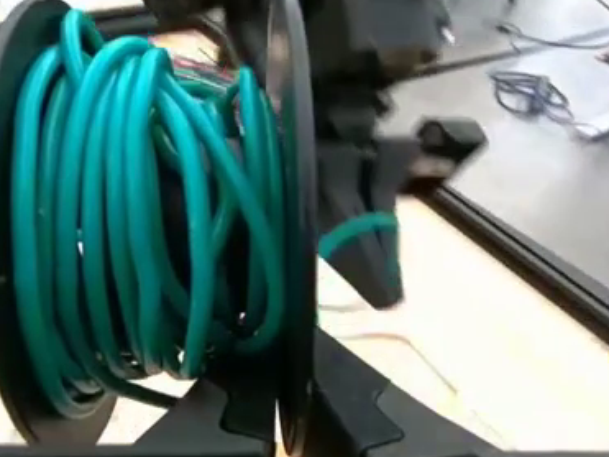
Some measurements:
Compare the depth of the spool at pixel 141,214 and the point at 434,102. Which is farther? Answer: the point at 434,102
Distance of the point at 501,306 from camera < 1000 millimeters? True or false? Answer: true
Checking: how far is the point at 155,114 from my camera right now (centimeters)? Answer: 8.4 centimeters
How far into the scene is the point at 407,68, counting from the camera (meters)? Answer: 0.265 meters
